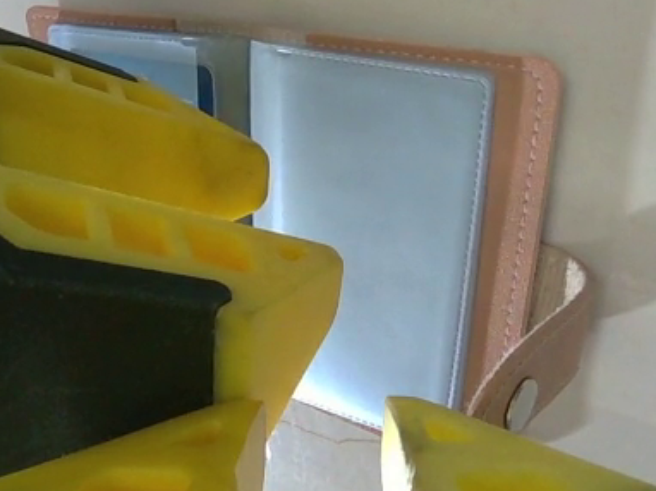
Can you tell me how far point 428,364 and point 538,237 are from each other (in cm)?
4.1

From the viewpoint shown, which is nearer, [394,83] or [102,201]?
[102,201]

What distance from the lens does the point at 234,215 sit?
5.99 inches

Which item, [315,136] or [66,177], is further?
[315,136]

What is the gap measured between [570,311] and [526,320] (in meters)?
0.02

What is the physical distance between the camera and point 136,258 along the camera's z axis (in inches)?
3.29

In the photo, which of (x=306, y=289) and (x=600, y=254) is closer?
(x=306, y=289)

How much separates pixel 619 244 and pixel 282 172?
78 mm

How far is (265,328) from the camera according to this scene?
0.282 ft

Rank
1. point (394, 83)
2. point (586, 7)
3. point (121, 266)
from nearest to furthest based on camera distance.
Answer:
point (121, 266)
point (586, 7)
point (394, 83)

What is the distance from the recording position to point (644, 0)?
12.0 centimetres

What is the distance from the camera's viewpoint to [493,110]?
14.0cm

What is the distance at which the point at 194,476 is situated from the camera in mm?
71

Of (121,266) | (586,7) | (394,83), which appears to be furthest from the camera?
(394,83)

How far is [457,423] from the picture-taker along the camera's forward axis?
8.3 centimetres

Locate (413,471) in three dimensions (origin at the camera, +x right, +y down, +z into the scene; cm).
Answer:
(0.9, 2.3, 7.2)

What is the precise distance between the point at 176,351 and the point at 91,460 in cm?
1.5

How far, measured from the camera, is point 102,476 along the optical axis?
0.07 metres

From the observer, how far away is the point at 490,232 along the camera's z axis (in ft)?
0.48

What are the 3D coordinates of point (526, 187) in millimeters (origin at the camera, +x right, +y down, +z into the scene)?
(42, -12, 142)

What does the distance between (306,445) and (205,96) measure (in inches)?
4.39

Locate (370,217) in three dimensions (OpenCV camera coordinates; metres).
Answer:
(0.010, -0.007, 0.158)

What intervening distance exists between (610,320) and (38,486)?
0.12 metres
